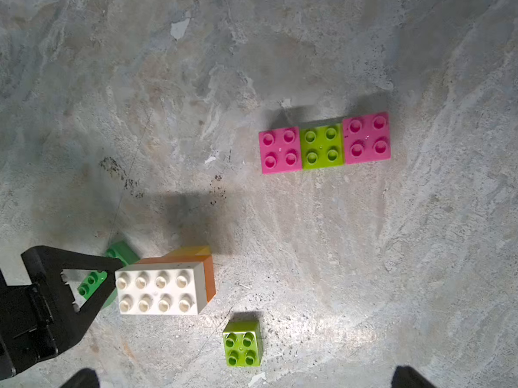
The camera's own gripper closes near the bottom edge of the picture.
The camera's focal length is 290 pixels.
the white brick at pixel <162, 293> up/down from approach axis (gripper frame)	0.05 m down
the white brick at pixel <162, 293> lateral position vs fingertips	0.06 m left
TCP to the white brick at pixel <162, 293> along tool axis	0.10 m
